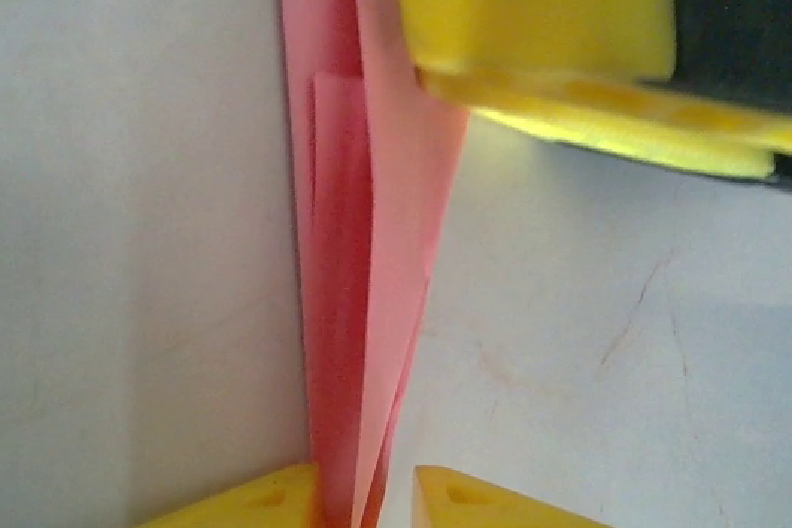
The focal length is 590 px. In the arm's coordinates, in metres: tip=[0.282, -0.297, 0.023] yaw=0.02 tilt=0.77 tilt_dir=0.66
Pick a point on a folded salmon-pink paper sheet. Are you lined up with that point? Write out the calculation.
Folded salmon-pink paper sheet: pixel (370, 220)
Going straight down, the gripper lands at: (361, 494)
Error right in the image ≈ 0.003 m
Error up in the image ≈ 0.044 m
Image right, in the arm's axes = (cos(yaw), sin(yaw)) = (cos(0.02), sin(0.02)) = (1.000, 0.020)
Image up, in the arm's axes = (-sin(yaw), cos(yaw)) = (-0.020, 1.000)
Move = error right × image right + error up × image up = 0.003 × (1.000, 0.020) + 0.044 × (-0.020, 1.000) = (0.002, 0.044) m
New position = tip + move = (0.282, -0.297) + (0.002, 0.044) = (0.284, -0.253) m
Length of the move = √(0.002² + 0.044²) = 0.044 m
Lined up (within 0.02 m)? 0.044 ≥ 0.02, so no
